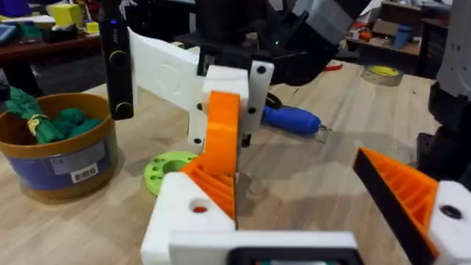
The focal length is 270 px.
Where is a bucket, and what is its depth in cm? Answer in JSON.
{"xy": [57, 150], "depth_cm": 30.5}
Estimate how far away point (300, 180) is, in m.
0.413
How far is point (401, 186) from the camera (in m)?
0.127
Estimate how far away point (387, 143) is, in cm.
51.1
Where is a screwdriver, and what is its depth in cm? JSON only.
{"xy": [290, 118], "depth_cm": 50.4}
